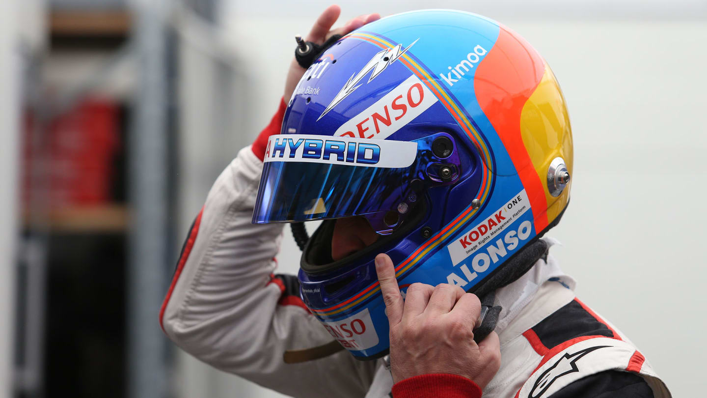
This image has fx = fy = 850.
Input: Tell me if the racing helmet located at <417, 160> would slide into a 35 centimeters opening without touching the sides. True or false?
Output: true
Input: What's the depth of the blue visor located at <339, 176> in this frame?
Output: 80.3 centimeters
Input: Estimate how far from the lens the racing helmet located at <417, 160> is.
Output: 80.7 centimeters
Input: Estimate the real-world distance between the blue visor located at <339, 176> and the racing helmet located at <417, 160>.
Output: 7.5 centimeters
